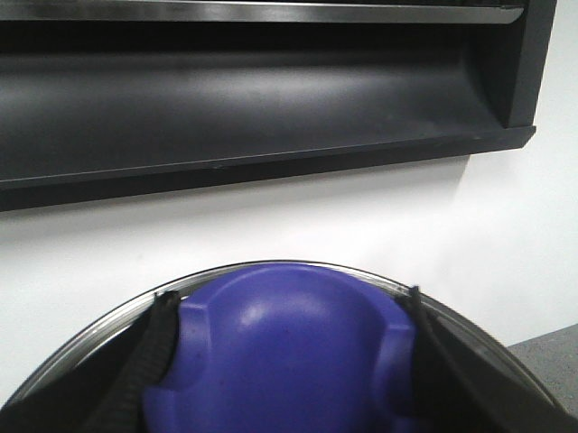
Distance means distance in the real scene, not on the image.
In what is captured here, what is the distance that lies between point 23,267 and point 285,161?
0.756 feet

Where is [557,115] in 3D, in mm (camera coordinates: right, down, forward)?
(321, -97, 535)

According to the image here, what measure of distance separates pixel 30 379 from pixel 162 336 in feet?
0.24

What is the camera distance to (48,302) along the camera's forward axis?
37.9 centimetres

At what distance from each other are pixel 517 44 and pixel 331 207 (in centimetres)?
22.6

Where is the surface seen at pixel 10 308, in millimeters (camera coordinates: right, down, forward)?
(-231, 93, 369)

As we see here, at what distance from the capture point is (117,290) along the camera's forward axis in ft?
1.31

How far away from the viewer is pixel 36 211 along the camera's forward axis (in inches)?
14.05

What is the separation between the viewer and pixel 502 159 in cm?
52.6

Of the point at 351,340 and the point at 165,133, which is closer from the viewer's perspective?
the point at 351,340

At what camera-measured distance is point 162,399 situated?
75 millimetres

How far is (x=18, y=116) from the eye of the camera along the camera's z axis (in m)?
0.30

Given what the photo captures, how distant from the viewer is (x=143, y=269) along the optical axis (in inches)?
15.85

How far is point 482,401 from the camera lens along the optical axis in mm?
65

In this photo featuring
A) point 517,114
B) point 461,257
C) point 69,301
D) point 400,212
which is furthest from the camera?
point 461,257

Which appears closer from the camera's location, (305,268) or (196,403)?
(196,403)

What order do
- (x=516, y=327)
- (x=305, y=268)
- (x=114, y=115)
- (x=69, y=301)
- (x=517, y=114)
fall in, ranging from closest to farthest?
(x=305, y=268)
(x=114, y=115)
(x=69, y=301)
(x=517, y=114)
(x=516, y=327)

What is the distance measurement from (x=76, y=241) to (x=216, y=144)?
0.488 feet

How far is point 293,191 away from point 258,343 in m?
0.35

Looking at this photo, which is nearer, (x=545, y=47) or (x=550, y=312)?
(x=545, y=47)

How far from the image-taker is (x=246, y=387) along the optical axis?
0.297ft

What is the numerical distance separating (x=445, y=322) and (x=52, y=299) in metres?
0.33

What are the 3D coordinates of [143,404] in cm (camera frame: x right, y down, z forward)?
(-2.4, 3.5, 7.4)
